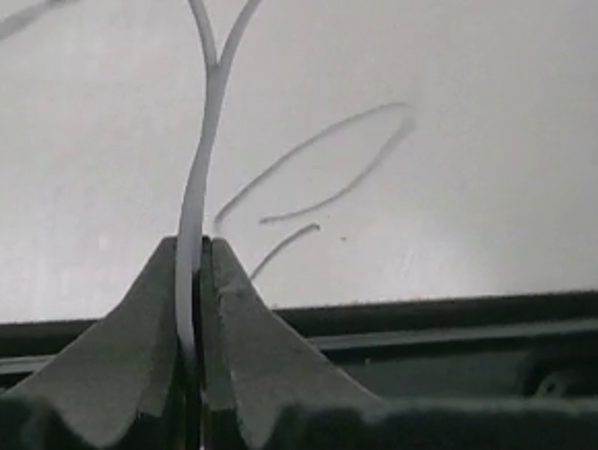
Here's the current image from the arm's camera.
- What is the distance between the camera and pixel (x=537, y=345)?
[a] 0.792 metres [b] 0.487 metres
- b
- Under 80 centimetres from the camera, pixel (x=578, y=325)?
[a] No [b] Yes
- b
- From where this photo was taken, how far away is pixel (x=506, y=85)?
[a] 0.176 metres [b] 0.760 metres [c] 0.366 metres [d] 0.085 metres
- c
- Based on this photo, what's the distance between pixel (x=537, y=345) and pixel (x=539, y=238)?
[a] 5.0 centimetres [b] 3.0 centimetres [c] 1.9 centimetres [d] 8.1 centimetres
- d
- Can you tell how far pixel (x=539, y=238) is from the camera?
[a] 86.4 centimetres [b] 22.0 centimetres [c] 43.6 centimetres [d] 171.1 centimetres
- c
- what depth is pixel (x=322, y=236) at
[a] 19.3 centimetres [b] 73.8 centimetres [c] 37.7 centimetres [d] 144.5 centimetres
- c
